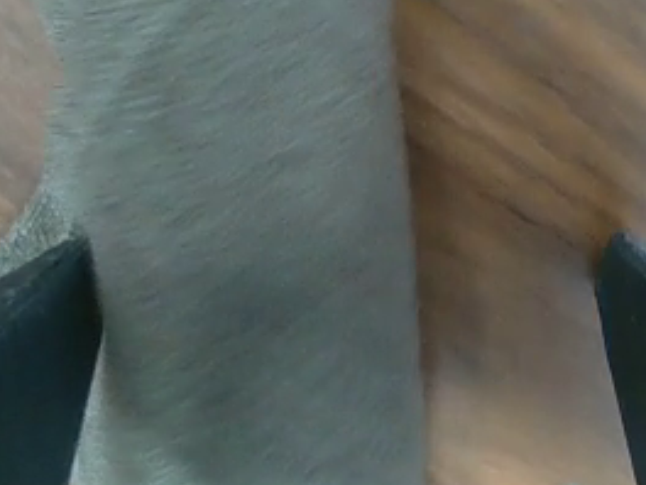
If I'm looking through this camera, how far away is point (45, 456)?
a: 233 millimetres
b: 125 millimetres
b
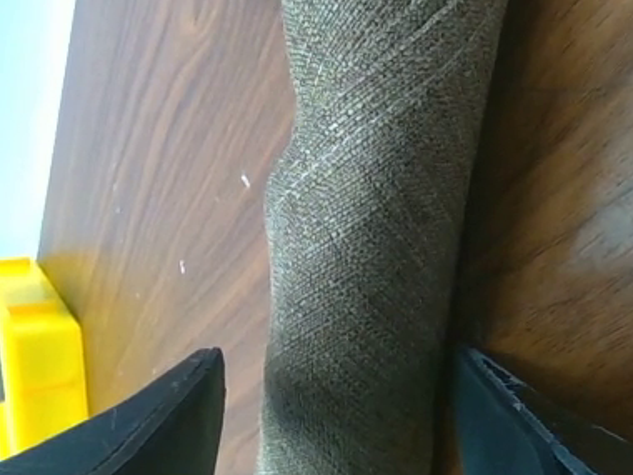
If I'm looking through this camera, how far away is point (130, 414)?
a: 198 millimetres
b: 101 millimetres
b
